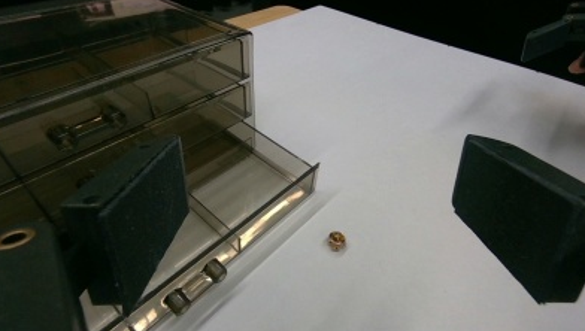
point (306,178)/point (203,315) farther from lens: point (306,178)
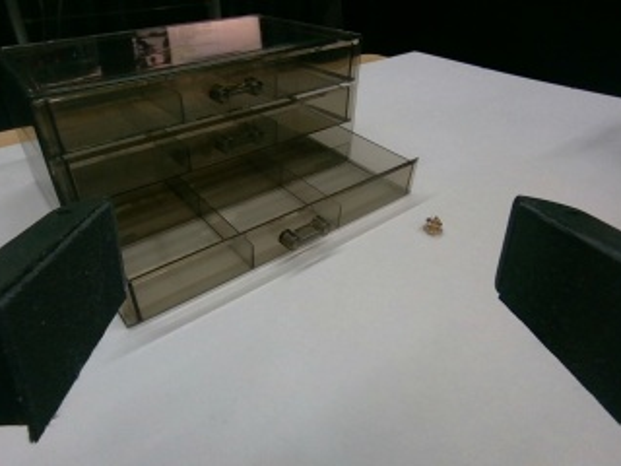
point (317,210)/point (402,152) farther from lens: point (402,152)
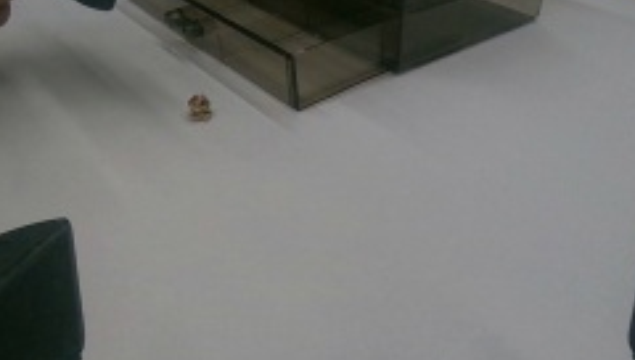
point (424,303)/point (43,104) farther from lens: point (43,104)
